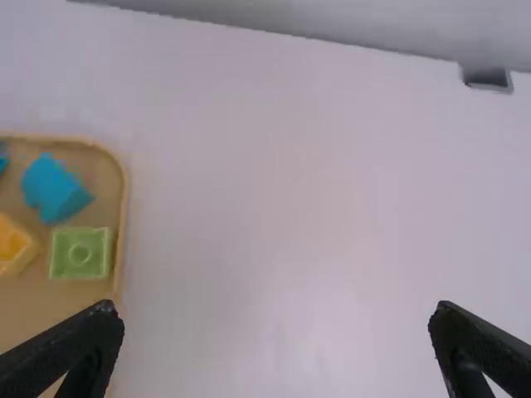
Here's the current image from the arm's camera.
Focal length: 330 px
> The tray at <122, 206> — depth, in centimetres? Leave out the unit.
23.7
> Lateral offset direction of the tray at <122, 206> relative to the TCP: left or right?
left
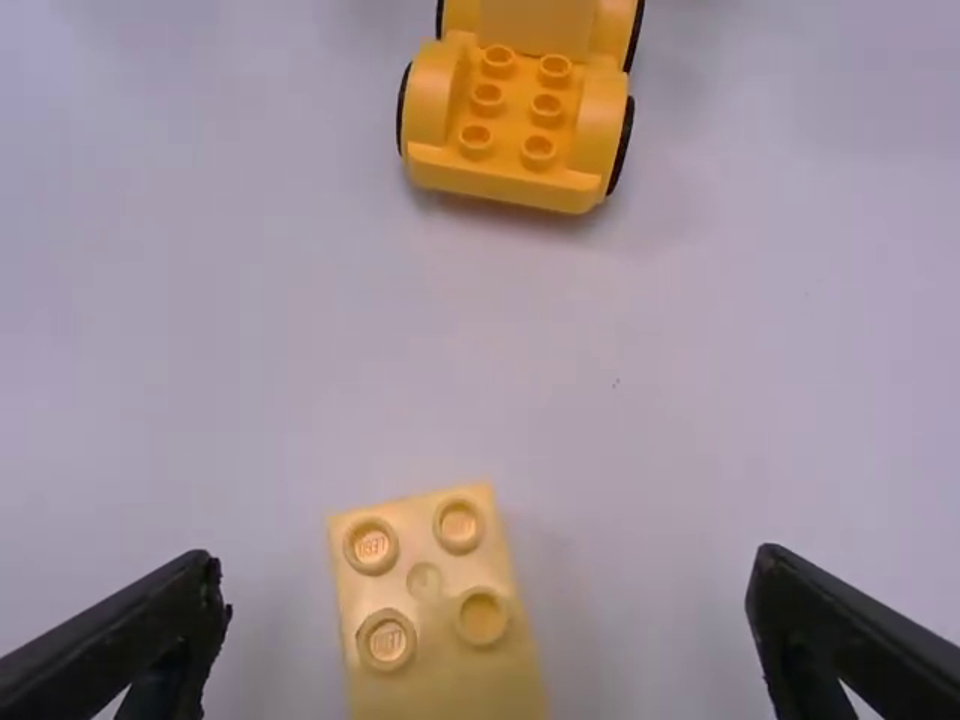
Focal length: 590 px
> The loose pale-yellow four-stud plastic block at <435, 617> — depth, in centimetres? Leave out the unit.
10.0
